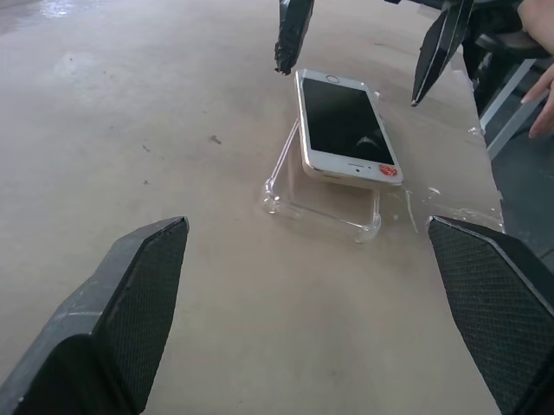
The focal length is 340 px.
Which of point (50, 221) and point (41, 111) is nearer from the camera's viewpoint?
point (50, 221)

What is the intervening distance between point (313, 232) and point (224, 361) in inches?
2.92

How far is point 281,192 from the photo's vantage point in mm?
180

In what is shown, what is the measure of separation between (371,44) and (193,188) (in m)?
0.299

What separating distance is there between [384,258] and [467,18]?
0.444 ft

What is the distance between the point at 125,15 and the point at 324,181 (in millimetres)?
241

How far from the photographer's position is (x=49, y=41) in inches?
9.43

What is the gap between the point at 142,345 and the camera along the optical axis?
0.226ft

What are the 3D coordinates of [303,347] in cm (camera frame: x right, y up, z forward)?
(0.9, -5.1, 12.3)

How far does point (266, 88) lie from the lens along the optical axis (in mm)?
253

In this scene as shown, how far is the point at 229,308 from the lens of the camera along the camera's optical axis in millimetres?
128

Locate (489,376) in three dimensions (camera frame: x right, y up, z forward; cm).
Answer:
(4.6, -3.7, 7.3)

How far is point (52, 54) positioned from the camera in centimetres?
22.8

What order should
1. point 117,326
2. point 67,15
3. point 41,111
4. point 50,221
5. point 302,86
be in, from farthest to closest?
point 67,15
point 302,86
point 41,111
point 50,221
point 117,326

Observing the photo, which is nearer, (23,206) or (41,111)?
(23,206)

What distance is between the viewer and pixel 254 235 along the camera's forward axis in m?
0.157

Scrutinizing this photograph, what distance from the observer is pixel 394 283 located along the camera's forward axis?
15.2cm

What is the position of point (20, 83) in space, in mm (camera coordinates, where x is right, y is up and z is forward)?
(-154, 75, 201)

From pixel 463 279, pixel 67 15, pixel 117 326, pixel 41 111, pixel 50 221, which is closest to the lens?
pixel 117 326

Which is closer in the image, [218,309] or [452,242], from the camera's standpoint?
[452,242]

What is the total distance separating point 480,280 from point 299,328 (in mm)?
72

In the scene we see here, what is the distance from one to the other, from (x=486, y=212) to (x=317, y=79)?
0.465 feet

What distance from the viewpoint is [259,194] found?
6.91 inches
